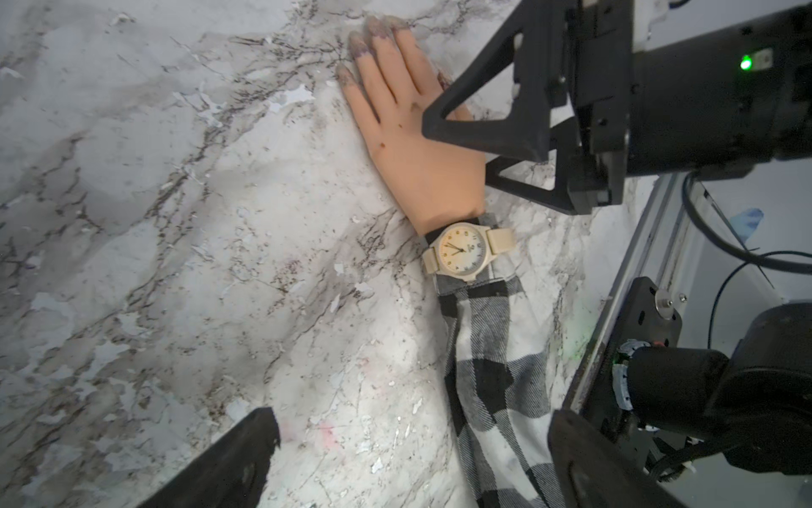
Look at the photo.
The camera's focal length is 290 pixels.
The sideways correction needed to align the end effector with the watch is 3.7 centimetres right.
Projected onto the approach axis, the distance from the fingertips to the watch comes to 10.6 centimetres.
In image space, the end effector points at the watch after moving up.
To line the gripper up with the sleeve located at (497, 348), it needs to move 5.8 centimetres right.
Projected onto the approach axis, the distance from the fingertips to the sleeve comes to 7.9 centimetres.
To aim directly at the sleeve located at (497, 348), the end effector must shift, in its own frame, down.
